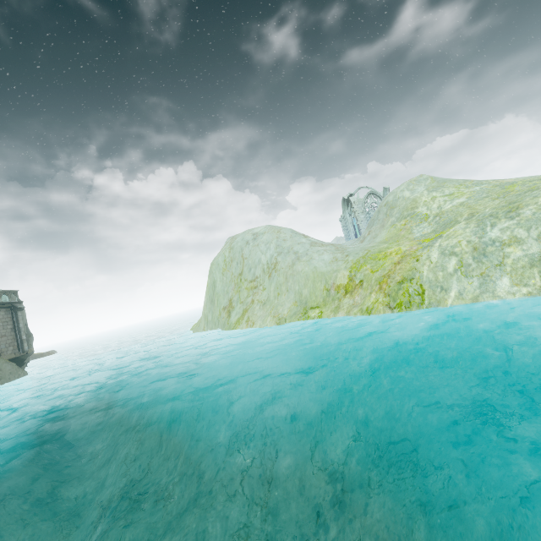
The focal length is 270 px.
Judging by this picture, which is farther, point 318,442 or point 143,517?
point 143,517

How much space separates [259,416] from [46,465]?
16226 millimetres

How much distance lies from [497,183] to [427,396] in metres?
13.4

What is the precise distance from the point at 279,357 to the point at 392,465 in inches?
285

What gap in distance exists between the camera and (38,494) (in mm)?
15406

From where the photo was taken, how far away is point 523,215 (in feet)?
34.7

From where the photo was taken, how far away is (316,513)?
28.5 ft

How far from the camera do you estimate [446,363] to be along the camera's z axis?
9273mm

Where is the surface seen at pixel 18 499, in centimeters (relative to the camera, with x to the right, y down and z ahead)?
(-1381, 1251, 1480)

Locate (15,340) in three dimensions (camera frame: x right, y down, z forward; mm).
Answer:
(-26175, 7162, 27781)

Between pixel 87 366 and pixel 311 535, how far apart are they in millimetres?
42664

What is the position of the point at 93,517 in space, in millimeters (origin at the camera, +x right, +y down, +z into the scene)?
(-9196, 12840, 14047)

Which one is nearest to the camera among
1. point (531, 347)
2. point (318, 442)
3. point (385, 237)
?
point (531, 347)

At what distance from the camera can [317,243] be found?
20.7 m

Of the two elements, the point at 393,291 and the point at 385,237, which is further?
the point at 385,237

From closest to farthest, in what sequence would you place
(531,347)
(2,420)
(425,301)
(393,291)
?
1. (531,347)
2. (425,301)
3. (393,291)
4. (2,420)

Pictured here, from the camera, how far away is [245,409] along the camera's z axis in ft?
42.5

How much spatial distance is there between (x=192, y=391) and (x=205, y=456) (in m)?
4.54

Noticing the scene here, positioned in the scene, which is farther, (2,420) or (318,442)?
(2,420)

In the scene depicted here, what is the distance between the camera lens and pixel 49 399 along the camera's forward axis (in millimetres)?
25922

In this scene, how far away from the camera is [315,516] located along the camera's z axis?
8648 millimetres

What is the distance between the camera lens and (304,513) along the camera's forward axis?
886 centimetres

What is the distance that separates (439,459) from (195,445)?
34.9ft
